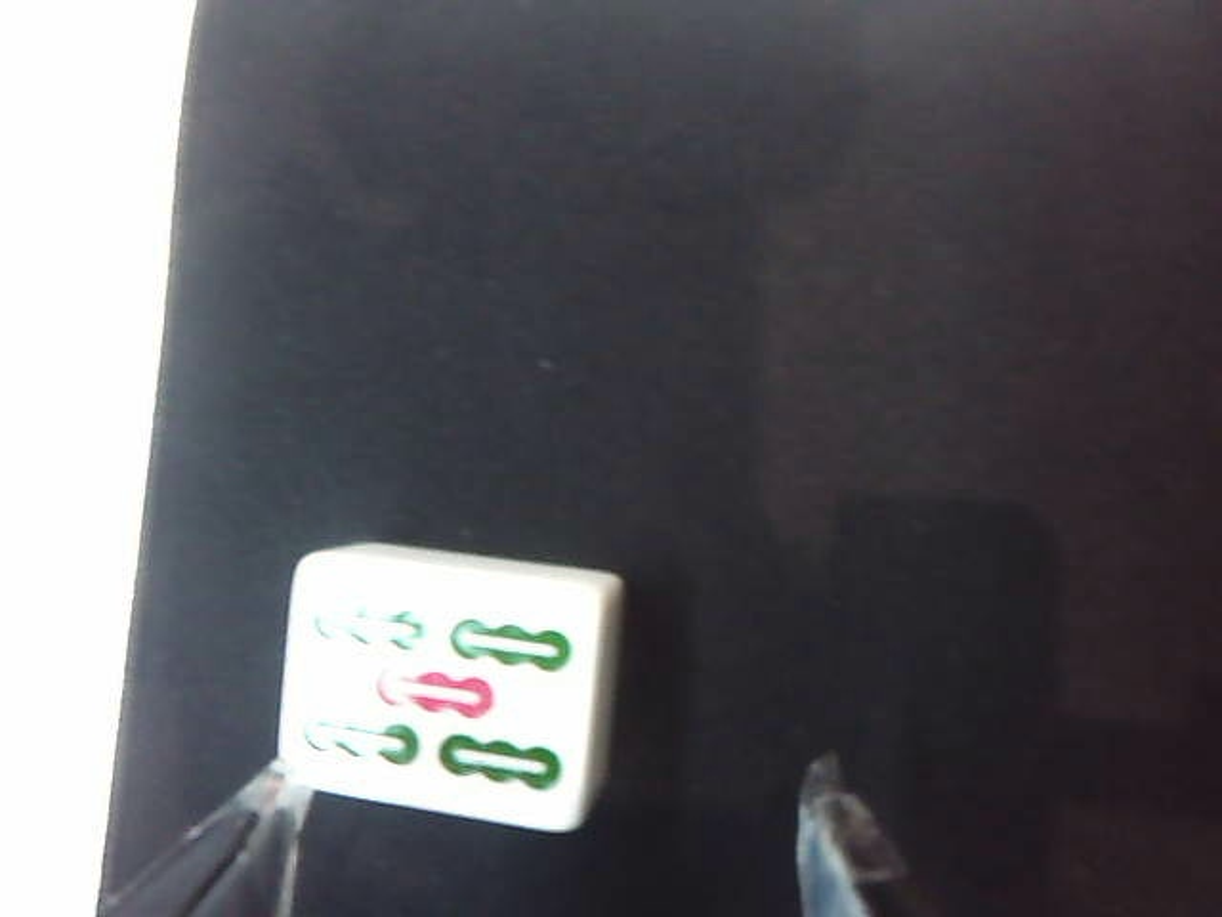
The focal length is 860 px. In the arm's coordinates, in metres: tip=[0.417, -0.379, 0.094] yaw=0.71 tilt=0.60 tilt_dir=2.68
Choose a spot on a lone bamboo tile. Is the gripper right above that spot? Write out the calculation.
Lone bamboo tile: pixel (455, 686)
Spot straight below the gripper: (617, 734)
Error right in the picture ~ -0.022 m
Error up in the picture ~ 0.006 m
Picture right, in the arm's axes = (cos(yaw), sin(yaw)) = (cos(0.71), sin(0.71)) = (0.758, 0.652)
Picture up, in the arm's axes = (-sin(yaw), cos(yaw)) = (-0.652, 0.758)
Move = error right * picture right + error up * picture up = -0.022 * (0.758, 0.652) + 0.006 * (-0.652, 0.758) = (-0.021, -0.010) m
New position = tip + move = (0.417, -0.379) + (-0.021, -0.010) = (0.396, -0.389) m
Distance to move = sqrt((-0.021)**2 + (-0.010)**2) = 0.023 m
Lined up (within 0.02 m)? 0.023 >= 0.02, so no
